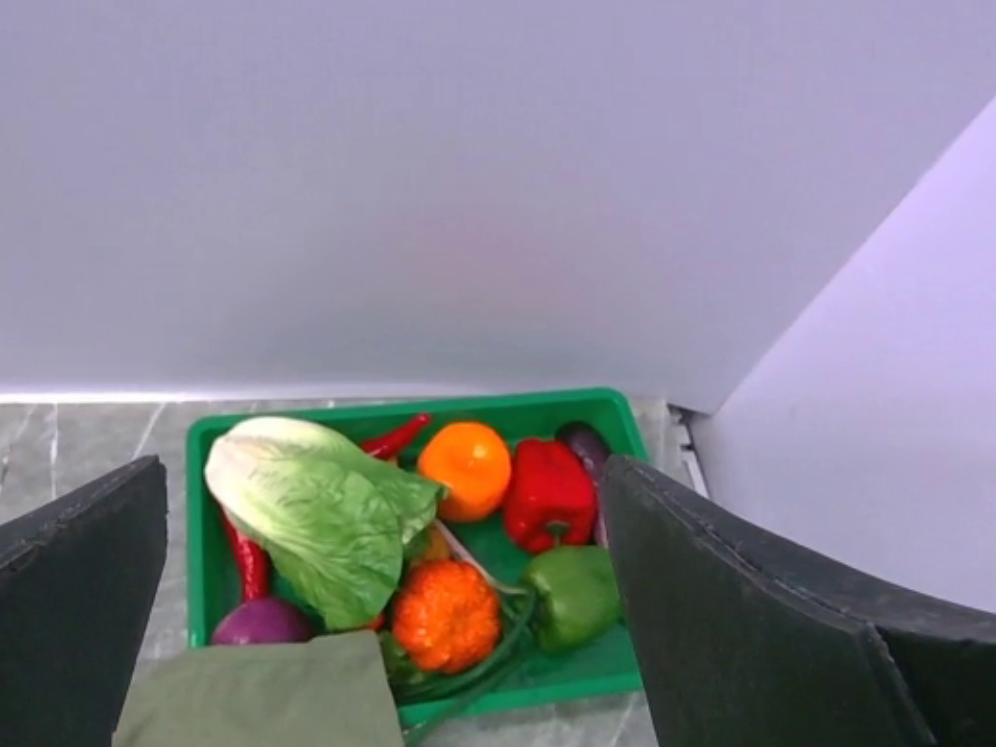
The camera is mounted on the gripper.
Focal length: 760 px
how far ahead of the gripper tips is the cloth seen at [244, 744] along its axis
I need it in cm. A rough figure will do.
5

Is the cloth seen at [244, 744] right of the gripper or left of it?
left

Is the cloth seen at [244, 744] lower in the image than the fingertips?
yes

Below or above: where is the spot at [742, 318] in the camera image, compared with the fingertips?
above

